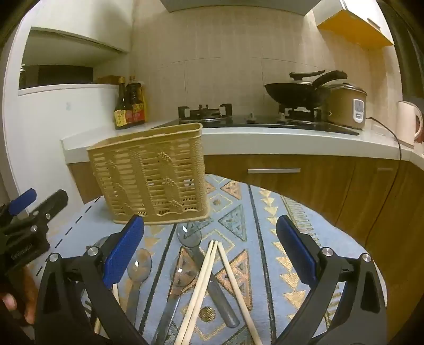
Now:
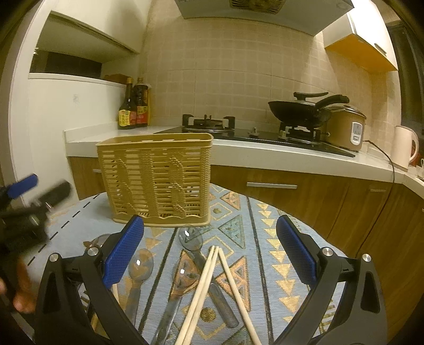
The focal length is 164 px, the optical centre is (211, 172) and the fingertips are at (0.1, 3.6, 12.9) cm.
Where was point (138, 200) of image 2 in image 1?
[134, 200]
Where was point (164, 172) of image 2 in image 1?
[156, 168]
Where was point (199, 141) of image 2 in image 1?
[188, 132]
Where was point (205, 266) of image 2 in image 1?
[204, 263]
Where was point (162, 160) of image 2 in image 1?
[153, 156]
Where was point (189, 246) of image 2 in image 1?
[187, 242]
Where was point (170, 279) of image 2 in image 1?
[169, 278]
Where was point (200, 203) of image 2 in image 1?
[196, 196]
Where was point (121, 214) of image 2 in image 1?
[120, 215]
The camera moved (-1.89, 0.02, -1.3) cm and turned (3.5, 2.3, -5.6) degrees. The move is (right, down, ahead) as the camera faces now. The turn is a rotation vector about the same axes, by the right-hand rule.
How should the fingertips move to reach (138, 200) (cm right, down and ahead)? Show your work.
Match in image 1: (134, 200)
Lens distortion: too large to triangulate
Depth ≈ 23.9 cm
Right of the camera ≈ -11.6 cm
Down from the camera ≈ 4.4 cm
From the fingertips = (right, down, depth) − fingertips = (-11.6, 4.4, 23.9) − (0.1, 3.6, 12.9) = (-11.7, 0.8, 11.0) cm
Between the fingers? no
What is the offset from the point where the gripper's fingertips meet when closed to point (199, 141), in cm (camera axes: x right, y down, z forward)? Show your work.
Match in image 1: (188, 132)
Lens distortion: too large to triangulate
Depth ≈ 21.2 cm
Right of the camera = (x − centre x) × depth / focal length = (199 − 211) × 21.2 / 164 = -1.6 cm
Down from the camera = (y − centre y) × depth / focal length = (141 − 172) × 21.2 / 164 = -4.0 cm
From the fingertips = (right, down, depth) − fingertips = (-1.6, -4.0, 21.2) − (0.1, 3.6, 12.9) = (-1.7, -7.6, 8.3) cm
Between the fingers? no
